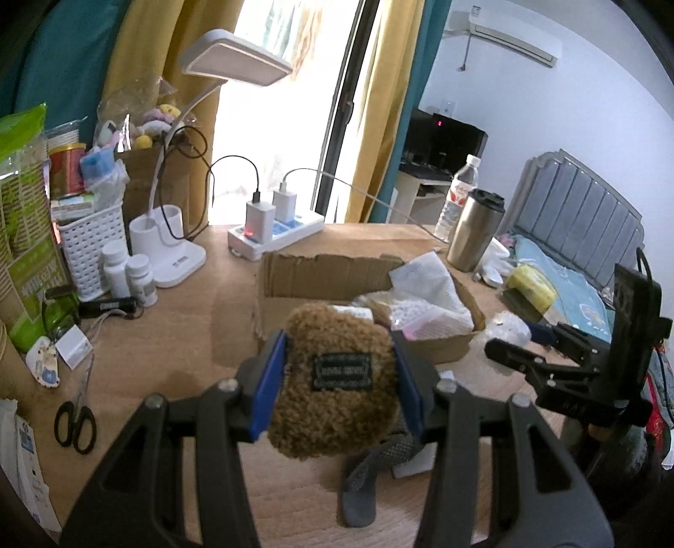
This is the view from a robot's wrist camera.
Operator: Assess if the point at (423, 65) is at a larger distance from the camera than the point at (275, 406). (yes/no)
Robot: yes
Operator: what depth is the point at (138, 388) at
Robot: ~17.9 centimetres
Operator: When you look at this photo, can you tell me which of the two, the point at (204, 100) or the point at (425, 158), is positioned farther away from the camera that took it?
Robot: the point at (425, 158)
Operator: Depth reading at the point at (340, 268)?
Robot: ~32.1 centimetres
